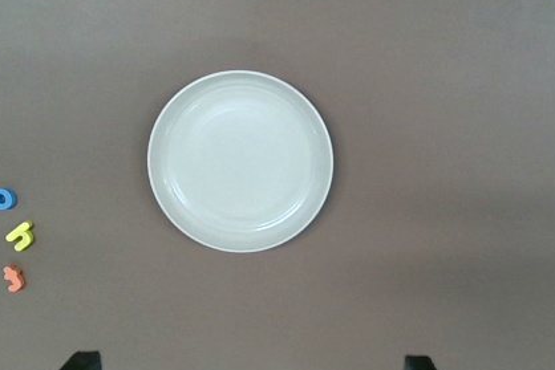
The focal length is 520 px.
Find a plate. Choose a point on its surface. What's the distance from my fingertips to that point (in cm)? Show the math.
Where the fingertips would meet: pixel (257, 366), depth ≈ 16.4 cm
Plate: pixel (239, 154), depth ≈ 56.9 cm
Ahead = object depth − fingertip depth = 56.9 − 16.4 = 40.5 cm
Right of the fingertips ≈ -4.6 cm
Down from the fingertips ≈ -8.8 cm
Distance = √(ahead² + right² + down²) = √(40.5² + (-4.6)² + (-8.8)²) = 41.7 cm
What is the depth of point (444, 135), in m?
0.567
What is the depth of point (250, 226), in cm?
58.3
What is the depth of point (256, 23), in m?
0.545
